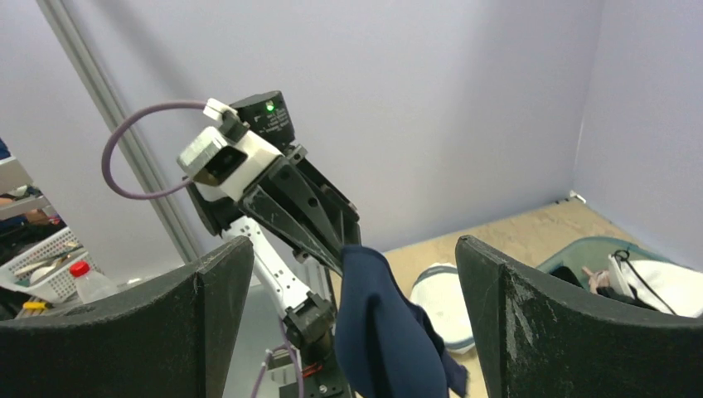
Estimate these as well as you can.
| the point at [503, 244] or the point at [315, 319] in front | the point at [315, 319] |
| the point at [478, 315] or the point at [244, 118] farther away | the point at [244, 118] |
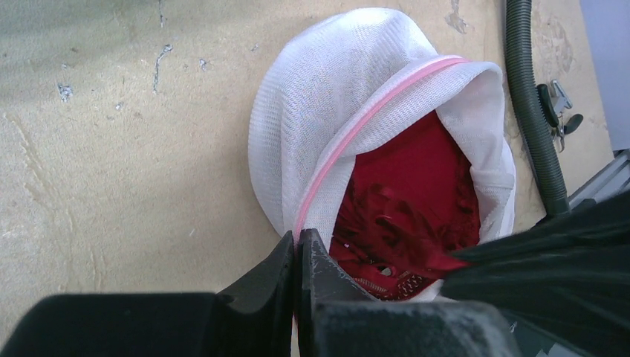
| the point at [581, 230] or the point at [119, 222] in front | the point at [581, 230] |
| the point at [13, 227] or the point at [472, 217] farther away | the point at [472, 217] |
